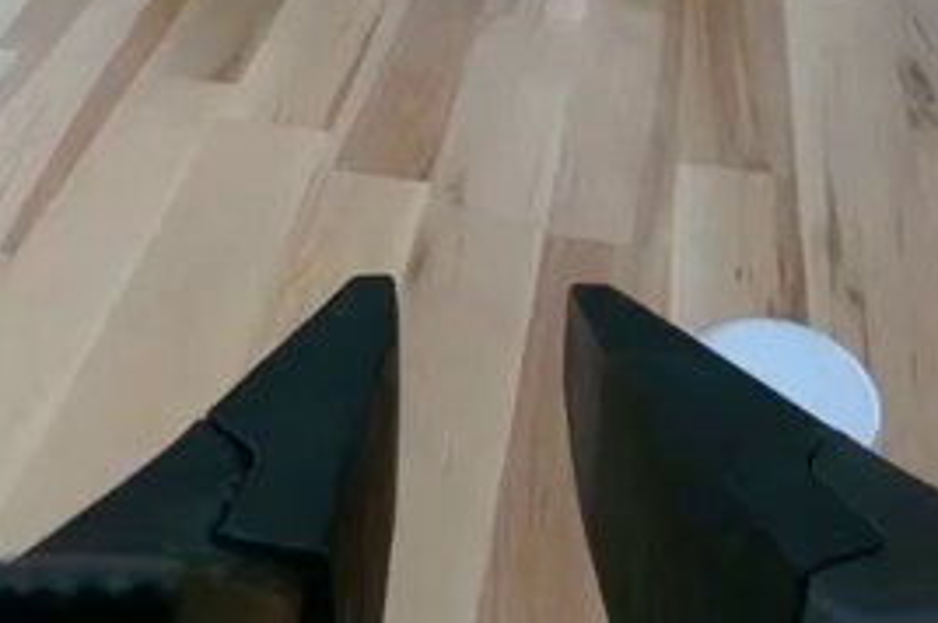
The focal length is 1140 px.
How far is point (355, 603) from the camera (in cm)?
7.9
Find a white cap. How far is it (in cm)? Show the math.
Position in the image: (785, 351)
Edge pixels: (736, 322), (881, 414)
Span in the image = sqrt((881 - 736)**2 + (414 - 322)**2) = 172 px
Real span ~ 3.8 cm
Depth = focal length * real span / span in the image = 1140 * 3.8 / 172 = 25.2 cm
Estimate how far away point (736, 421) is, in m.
0.075
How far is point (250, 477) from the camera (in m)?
0.068
